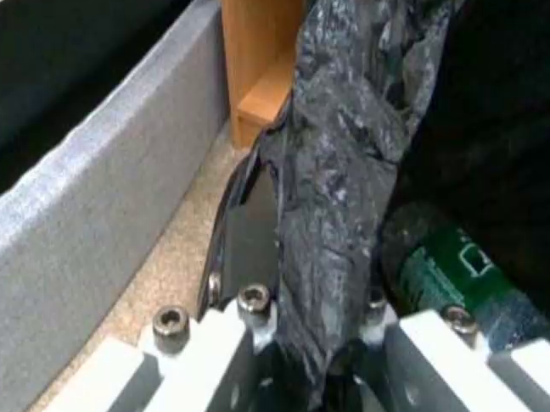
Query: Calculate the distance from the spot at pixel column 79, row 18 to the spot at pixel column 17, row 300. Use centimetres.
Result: approx. 24.9 centimetres
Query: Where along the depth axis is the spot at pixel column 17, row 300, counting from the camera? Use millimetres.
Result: approx. 418 millimetres
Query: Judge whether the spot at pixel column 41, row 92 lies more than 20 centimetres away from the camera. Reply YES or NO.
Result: YES
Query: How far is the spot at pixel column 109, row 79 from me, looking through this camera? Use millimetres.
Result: approx. 528 millimetres
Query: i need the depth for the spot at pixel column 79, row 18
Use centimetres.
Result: approx. 46.2 centimetres
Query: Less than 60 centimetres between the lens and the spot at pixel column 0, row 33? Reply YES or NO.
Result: YES
